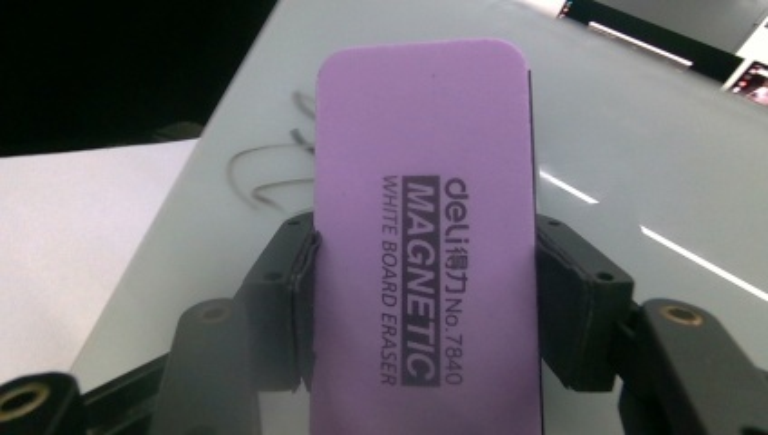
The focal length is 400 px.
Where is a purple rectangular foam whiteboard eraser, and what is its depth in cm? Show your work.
Pixel: (428, 339)
Endpoints: (323, 237), (533, 237)
Size in pixels = 533 - 323 = 210 px
Physical size ≈ 4.4 cm
Depth = focal length · physical size / size in pixels = 400 · 4.4 / 210 = 8.4 cm
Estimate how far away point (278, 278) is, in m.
0.07
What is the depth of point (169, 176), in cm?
43.9
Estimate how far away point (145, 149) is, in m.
0.46
